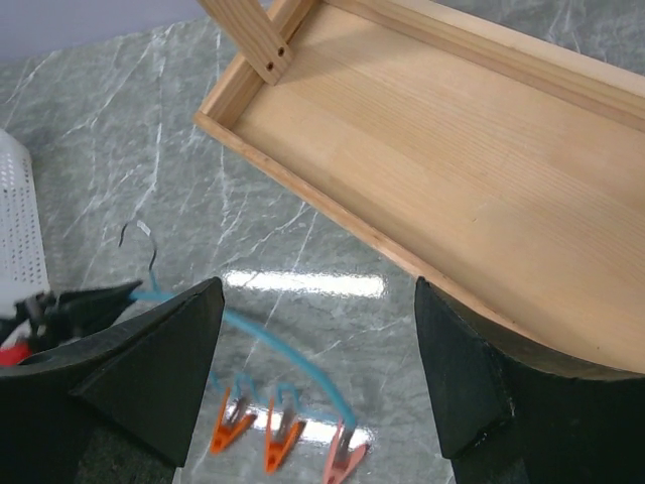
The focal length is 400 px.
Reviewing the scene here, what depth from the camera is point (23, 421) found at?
5.5 centimetres

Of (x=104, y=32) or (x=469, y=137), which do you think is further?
(x=104, y=32)

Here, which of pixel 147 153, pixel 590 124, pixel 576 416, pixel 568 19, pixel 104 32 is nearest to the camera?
pixel 576 416

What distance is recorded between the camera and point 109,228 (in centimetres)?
55.6

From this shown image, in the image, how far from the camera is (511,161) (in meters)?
0.379

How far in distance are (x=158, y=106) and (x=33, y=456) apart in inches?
23.47

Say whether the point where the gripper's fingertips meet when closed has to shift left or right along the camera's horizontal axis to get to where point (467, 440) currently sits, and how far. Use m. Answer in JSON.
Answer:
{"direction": "right", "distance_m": 0.037}

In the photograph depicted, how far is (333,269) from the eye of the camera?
425 millimetres

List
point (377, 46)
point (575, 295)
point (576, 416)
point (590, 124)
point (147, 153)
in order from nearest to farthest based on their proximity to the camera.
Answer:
point (576, 416) → point (575, 295) → point (590, 124) → point (377, 46) → point (147, 153)

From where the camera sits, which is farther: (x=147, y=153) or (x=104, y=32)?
(x=104, y=32)

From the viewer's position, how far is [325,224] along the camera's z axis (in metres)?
0.440

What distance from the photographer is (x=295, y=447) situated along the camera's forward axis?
0.399m

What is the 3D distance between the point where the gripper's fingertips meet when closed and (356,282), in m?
0.267

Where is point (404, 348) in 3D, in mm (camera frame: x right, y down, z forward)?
(72, 105, 382)

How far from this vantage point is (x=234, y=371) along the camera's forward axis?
44.1 centimetres

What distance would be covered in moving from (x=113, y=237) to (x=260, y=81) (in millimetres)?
296

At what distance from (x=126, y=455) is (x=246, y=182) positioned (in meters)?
0.428

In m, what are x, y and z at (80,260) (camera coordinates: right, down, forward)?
(-0.359, 0.030, 0.564)

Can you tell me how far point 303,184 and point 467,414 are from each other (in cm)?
32.8

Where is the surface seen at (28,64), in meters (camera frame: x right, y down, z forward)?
(-0.549, -0.320, 0.715)

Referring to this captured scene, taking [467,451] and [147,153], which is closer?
[467,451]

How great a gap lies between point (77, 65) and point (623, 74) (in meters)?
0.767

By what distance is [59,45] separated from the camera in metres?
0.684

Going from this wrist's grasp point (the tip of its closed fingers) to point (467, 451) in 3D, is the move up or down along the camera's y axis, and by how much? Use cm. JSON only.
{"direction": "down", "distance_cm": 3.1}

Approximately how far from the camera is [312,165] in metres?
0.454

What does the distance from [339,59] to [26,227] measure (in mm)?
505

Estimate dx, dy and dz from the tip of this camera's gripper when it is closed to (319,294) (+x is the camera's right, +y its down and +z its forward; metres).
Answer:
(-0.006, 0.040, 0.275)
